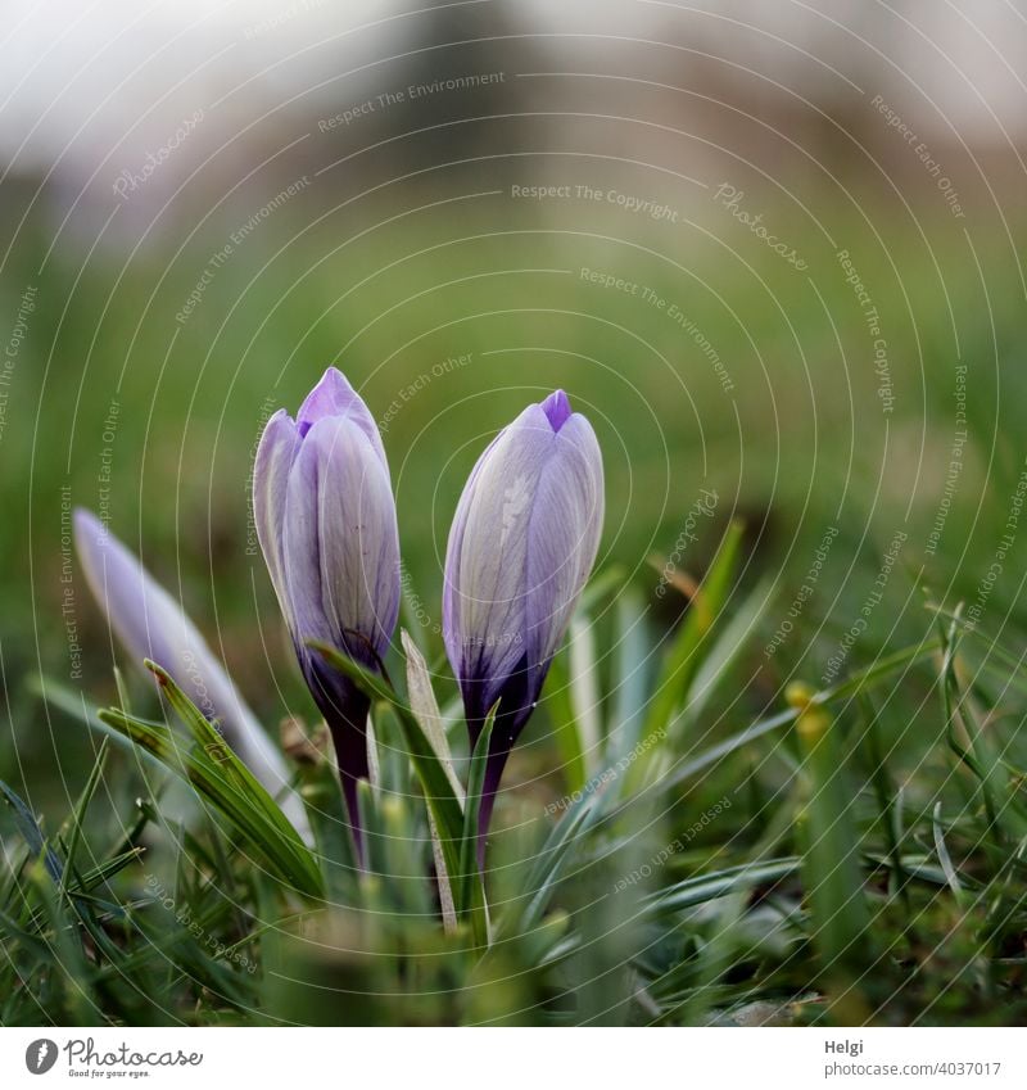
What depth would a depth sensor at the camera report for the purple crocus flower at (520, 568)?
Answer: ~30.7 cm
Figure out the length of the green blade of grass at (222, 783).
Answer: ~5.2 cm
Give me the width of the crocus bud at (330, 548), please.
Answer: ~2.3 cm
